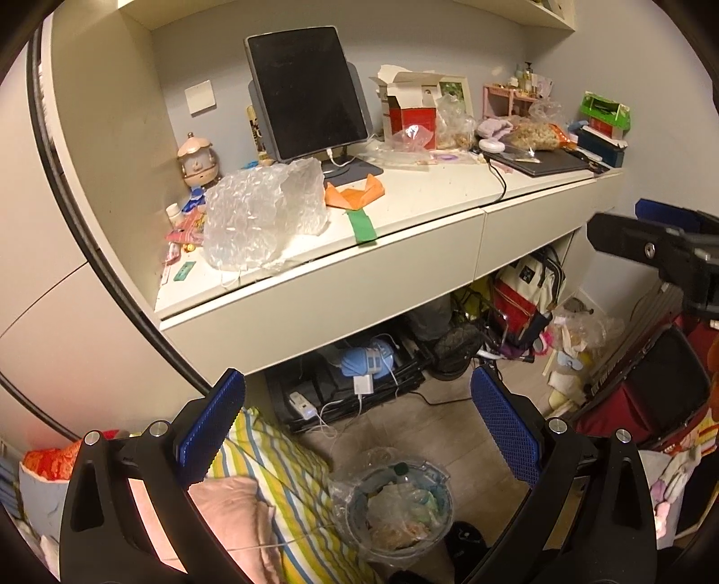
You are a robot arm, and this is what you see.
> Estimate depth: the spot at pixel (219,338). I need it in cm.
38.7 centimetres
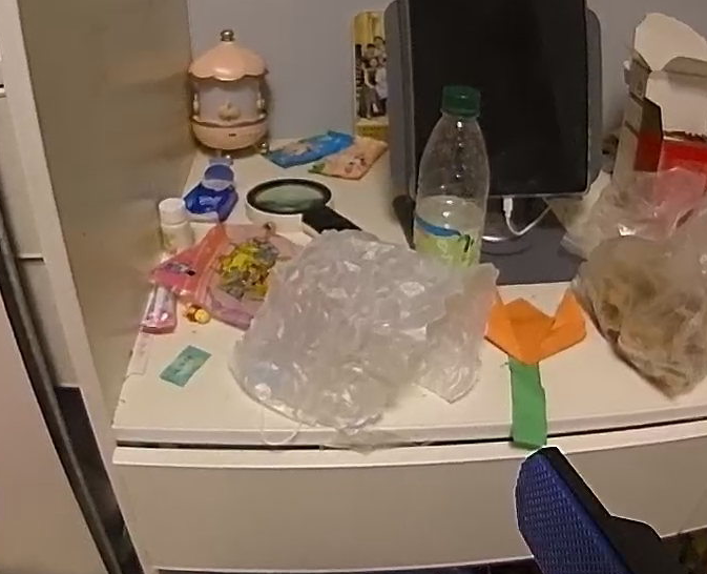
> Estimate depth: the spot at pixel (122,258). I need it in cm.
53.8 centimetres
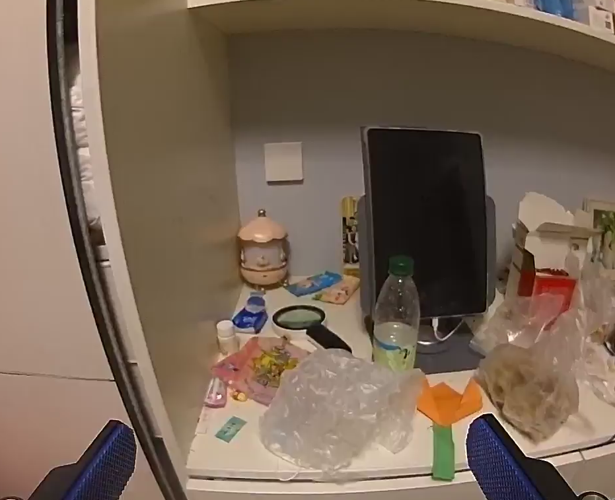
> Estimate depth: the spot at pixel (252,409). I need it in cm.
57.3 centimetres
